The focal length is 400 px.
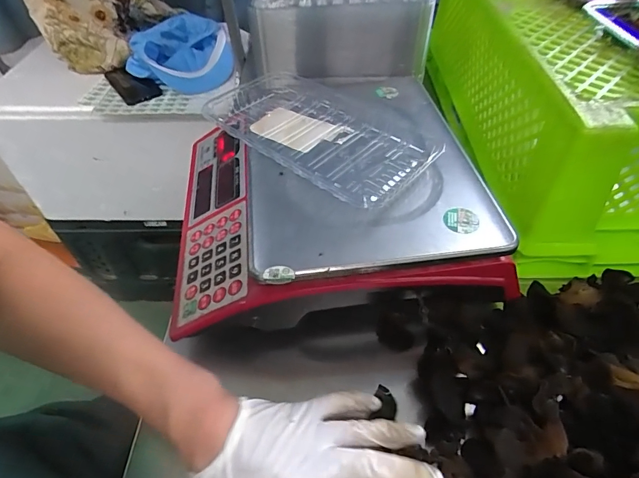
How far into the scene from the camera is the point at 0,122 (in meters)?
0.820

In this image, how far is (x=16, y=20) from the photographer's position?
0.868 m

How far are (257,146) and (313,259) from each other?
0.511 ft

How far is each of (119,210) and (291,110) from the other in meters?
0.738

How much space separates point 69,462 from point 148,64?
72.2cm

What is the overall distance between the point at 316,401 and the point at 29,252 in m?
0.243

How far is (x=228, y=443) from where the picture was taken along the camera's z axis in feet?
0.886

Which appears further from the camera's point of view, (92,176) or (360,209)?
(92,176)

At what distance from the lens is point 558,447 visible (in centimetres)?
26.8

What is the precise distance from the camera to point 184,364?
30.6 centimetres

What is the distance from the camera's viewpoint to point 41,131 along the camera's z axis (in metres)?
0.837

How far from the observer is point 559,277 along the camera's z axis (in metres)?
0.405

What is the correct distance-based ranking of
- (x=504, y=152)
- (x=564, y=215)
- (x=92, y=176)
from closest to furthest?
(x=564, y=215) → (x=504, y=152) → (x=92, y=176)

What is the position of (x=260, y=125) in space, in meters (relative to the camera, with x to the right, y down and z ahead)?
(-0.064, -0.125, 0.436)

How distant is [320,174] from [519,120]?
20.5 cm

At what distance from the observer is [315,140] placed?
0.416 m

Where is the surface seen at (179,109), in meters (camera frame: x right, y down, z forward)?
(-0.278, -0.258, 0.795)

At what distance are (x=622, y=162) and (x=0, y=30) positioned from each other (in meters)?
1.146

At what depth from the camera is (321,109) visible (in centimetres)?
44.2

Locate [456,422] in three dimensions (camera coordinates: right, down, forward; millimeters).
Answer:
(108, 145, 315)

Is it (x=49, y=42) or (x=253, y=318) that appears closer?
(x=253, y=318)

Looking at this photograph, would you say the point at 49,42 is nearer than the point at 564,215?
No

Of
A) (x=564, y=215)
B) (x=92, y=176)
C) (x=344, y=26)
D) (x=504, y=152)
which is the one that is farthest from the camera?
(x=92, y=176)
